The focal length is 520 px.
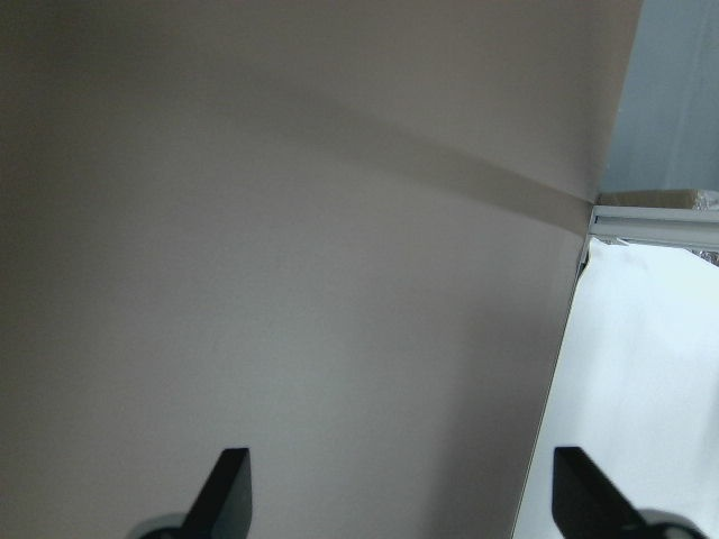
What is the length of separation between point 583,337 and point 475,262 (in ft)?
0.668

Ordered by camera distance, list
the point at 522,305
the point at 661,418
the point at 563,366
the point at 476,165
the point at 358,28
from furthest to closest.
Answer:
1. the point at 661,418
2. the point at 563,366
3. the point at 522,305
4. the point at 476,165
5. the point at 358,28

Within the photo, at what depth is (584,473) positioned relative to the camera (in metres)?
0.128

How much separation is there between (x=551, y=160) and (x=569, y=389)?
0.250m

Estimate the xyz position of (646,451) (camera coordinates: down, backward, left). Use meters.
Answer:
(0.236, -0.662, -0.365)

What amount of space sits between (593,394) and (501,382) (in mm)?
167

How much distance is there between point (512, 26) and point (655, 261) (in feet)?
1.161

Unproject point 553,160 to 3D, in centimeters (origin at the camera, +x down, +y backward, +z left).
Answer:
(-10.2, -48.9, -18.1)

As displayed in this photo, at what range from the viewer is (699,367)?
0.709 m

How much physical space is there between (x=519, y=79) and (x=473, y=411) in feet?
0.982

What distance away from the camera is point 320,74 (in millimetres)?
345

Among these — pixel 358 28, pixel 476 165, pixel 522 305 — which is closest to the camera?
pixel 358 28

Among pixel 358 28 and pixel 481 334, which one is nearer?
pixel 358 28

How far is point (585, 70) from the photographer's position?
50.1 centimetres

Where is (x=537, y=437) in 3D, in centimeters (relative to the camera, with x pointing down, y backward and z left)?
(17.6, -53.9, -18.3)

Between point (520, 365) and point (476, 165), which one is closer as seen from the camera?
point (476, 165)

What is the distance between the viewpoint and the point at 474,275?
454mm

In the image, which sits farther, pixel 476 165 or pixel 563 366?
pixel 563 366

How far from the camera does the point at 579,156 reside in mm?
512

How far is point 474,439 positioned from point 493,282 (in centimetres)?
14.8

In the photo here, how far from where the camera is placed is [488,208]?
0.450 m

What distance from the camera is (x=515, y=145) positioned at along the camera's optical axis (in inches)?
18.03

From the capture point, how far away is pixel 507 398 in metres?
0.502
